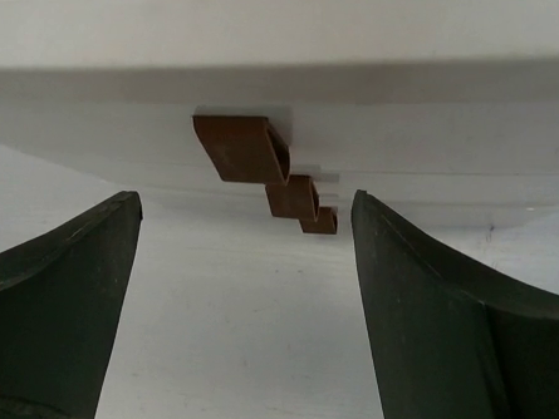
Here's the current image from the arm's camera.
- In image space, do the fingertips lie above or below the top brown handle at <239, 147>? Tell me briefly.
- The fingertips appear below the top brown handle at <239, 147> in the image.
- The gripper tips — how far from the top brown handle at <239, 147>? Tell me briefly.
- 2.5 centimeters in a straight line.
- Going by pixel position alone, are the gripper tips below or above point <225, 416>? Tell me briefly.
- The gripper tips appear above point <225, 416> in the picture.
